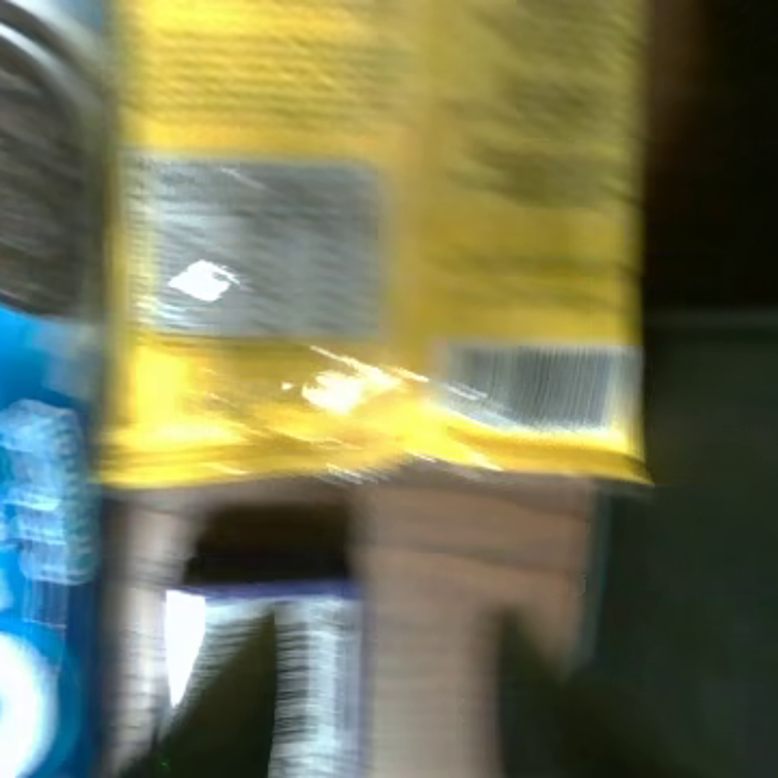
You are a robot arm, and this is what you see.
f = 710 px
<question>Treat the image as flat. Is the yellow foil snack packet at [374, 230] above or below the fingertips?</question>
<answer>above</answer>
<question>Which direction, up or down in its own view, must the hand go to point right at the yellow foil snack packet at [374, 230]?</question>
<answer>up</answer>
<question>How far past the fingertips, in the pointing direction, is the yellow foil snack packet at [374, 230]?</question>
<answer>56 mm</answer>
